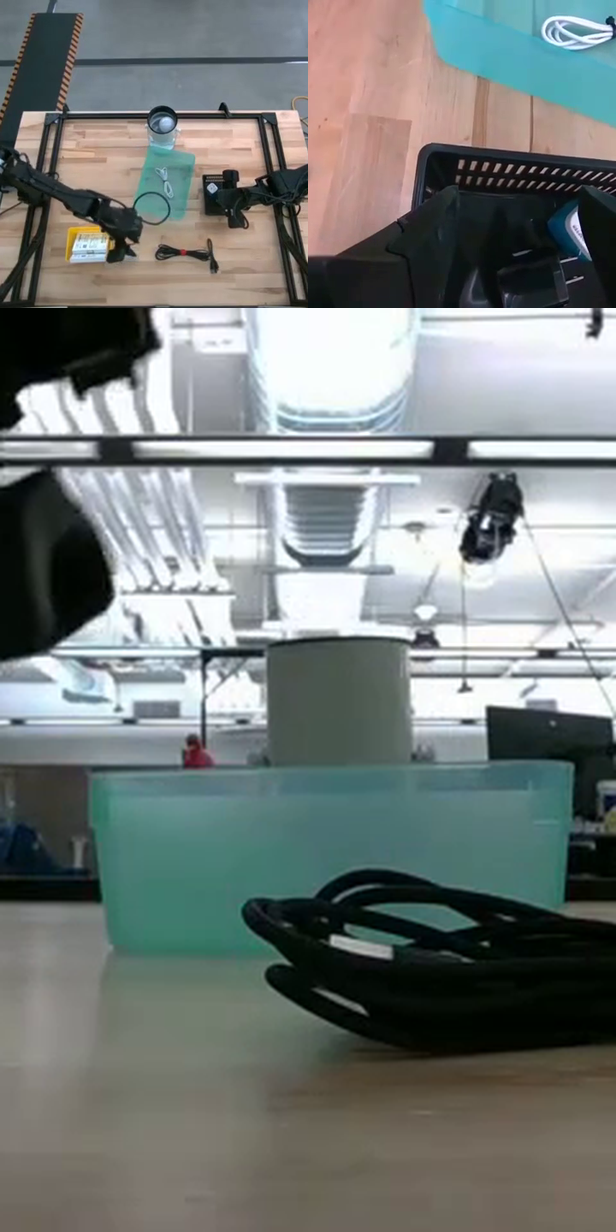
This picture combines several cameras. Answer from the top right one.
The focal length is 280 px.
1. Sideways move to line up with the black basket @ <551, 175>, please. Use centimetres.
Right by 2.1 centimetres
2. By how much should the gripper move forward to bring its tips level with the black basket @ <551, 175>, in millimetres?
55 millimetres
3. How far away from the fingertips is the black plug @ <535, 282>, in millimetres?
69 millimetres
